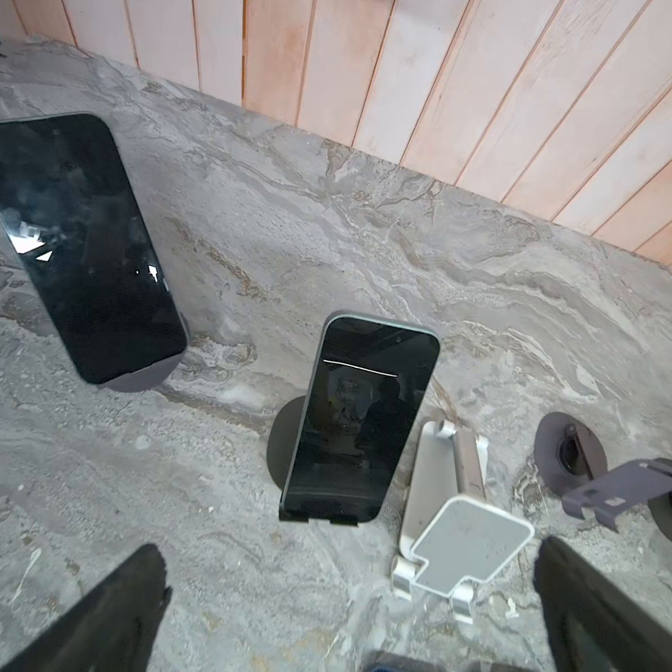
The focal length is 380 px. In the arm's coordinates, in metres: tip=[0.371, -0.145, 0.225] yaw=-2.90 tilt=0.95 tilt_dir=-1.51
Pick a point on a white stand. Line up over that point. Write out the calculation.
White stand: pixel (462, 535)
Going straight down, the gripper lands at: (273, 556)
Offset right in the image ~ 0.124 m
Offset up in the image ~ 0.010 m
Image right, in the arm's axes = (cos(yaw), sin(yaw)) = (cos(-2.90), sin(-2.90)) = (-0.971, -0.239)
Image up, in the arm's axes = (-sin(yaw), cos(yaw)) = (0.239, -0.971)
Move = offset right * image right + offset up * image up = 0.124 * (-0.971, -0.239) + 0.010 * (0.239, -0.971) = (-0.118, -0.039) m
Goal = tip + move = (0.371, -0.145) + (-0.118, -0.039) = (0.253, -0.184) m
Length of the move = sqrt((-0.118)**2 + (-0.039)**2) = 0.124 m
Lined up before the move (within 0.02 m)? 0.124 >= 0.02, so no
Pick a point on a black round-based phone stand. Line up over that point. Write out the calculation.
Black round-based phone stand: pixel (279, 443)
Going straight down, the gripper lands at: (273, 556)
Offset right in the image ~ -0.001 m
Offset up in the image ~ 0.077 m
Image right, in the arm's axes = (cos(yaw), sin(yaw)) = (cos(-2.90), sin(-2.90)) = (-0.971, -0.239)
Image up, in the arm's axes = (-sin(yaw), cos(yaw)) = (0.239, -0.971)
Move = offset right * image right + offset up * image up = -0.001 * (-0.971, -0.239) + 0.077 * (0.239, -0.971) = (0.019, -0.075) m
Goal = tip + move = (0.371, -0.145) + (0.019, -0.075) = (0.390, -0.220) m
Length of the move = sqrt(0.019**2 + (-0.075)**2) = 0.077 m
Lined up before the move (within 0.02 m)? 0.077 >= 0.02, so no
